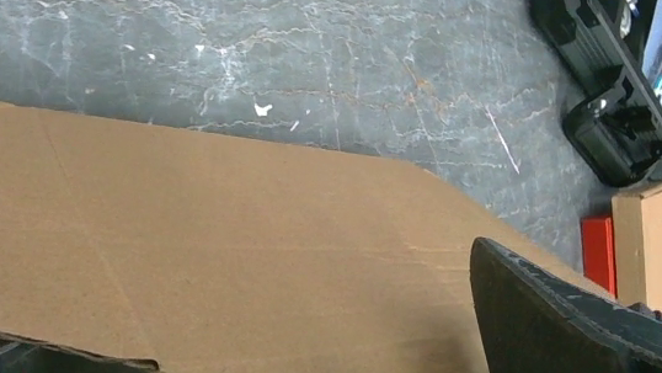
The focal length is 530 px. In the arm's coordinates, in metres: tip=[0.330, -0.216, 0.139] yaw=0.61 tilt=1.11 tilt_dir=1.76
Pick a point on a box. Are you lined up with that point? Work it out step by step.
Box: pixel (641, 204)
Spot straight below the gripper: (278, 251)
Gap right in the picture ≈ 0.435 m
Gap up in the picture ≈ 0.025 m
Picture right, in the arm's axes = (cos(yaw), sin(yaw)) = (cos(0.61), sin(0.61)) = (0.820, 0.573)
Picture up, in the arm's axes = (-sin(yaw), cos(yaw)) = (-0.573, 0.820)
Move = gap right · picture right + gap up · picture up = 0.435 · (0.820, 0.573) + 0.025 · (-0.573, 0.820) = (0.342, 0.270) m
Goal = tip + move = (0.330, -0.216) + (0.342, 0.270) = (0.672, 0.054) m
Length of the move = √(0.342² + 0.270²) = 0.436 m
Lined up (within 0.02 m)? 0.436 ≥ 0.02, so no
